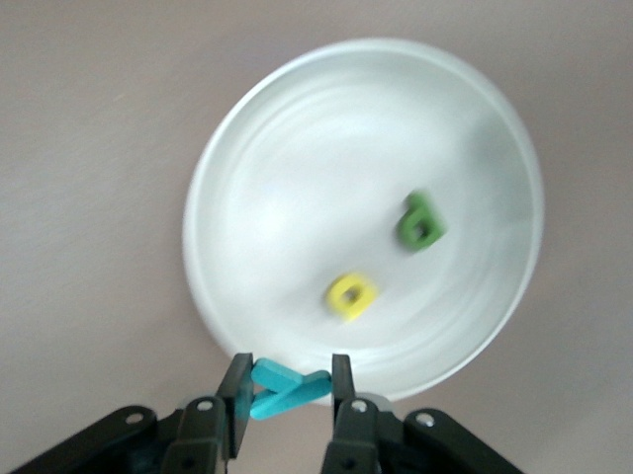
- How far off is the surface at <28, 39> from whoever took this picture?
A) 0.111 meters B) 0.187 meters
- B
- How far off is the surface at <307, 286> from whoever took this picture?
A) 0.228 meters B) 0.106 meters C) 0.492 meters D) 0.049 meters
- A
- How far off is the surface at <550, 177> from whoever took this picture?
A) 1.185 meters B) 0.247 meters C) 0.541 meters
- B
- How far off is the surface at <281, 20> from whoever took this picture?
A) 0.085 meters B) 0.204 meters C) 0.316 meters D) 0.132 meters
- B
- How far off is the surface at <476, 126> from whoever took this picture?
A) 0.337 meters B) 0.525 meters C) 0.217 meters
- C
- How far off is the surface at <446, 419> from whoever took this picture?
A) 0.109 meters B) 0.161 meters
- A
